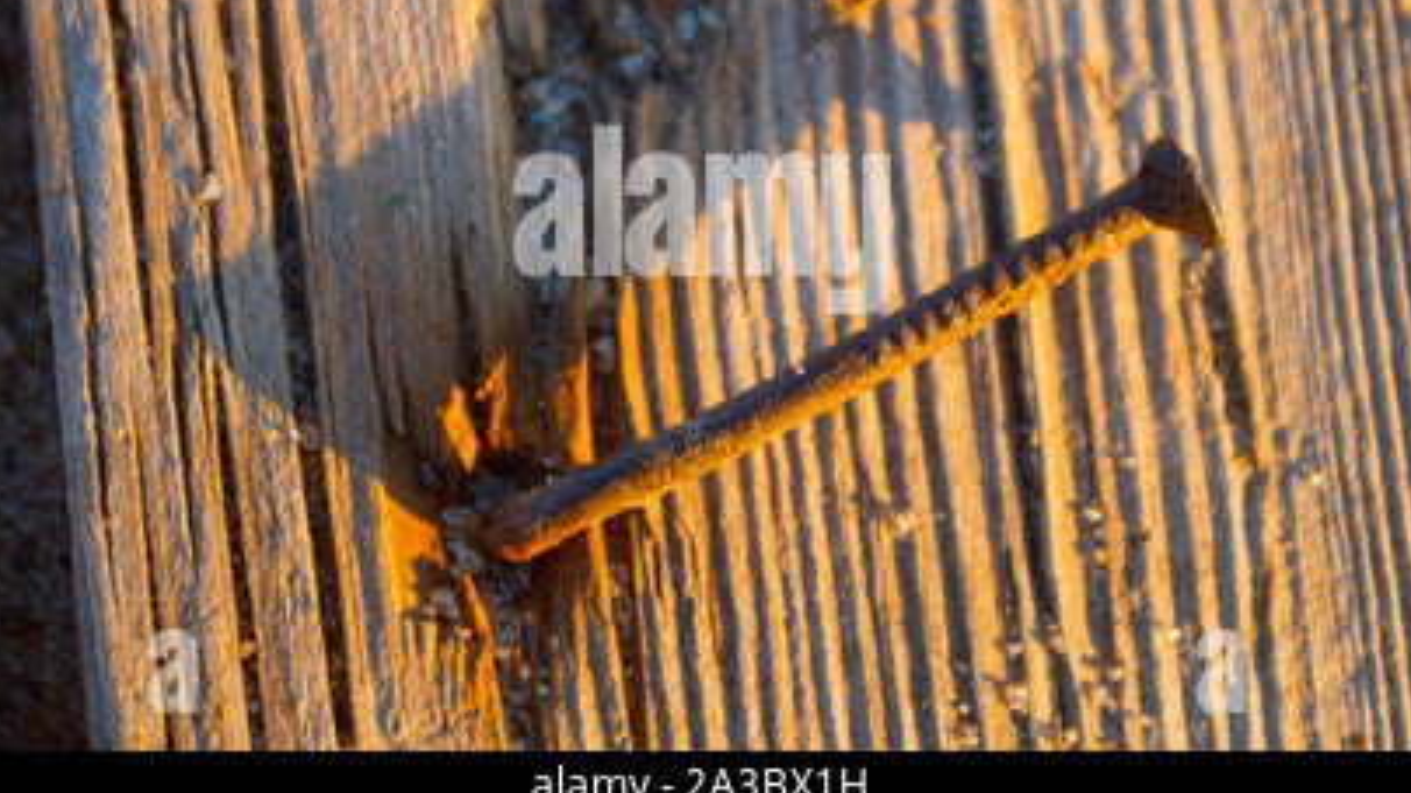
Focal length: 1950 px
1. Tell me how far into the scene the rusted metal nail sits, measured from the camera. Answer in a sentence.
The depth is 134 mm.
